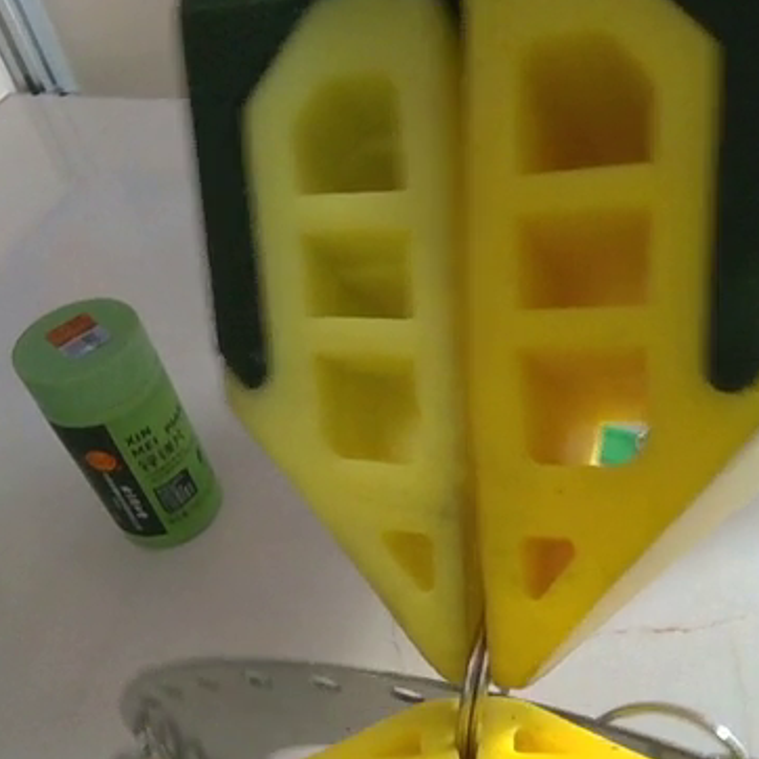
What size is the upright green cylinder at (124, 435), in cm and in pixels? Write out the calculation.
Real span ≈ 11.3 cm
Endpoints: (59, 309), (179, 542)
Span in the image = √((179 − 59)² + (542 − 309)²) = 262 px
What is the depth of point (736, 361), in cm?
6.3
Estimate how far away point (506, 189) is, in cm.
6.7
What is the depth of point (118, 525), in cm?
37.0
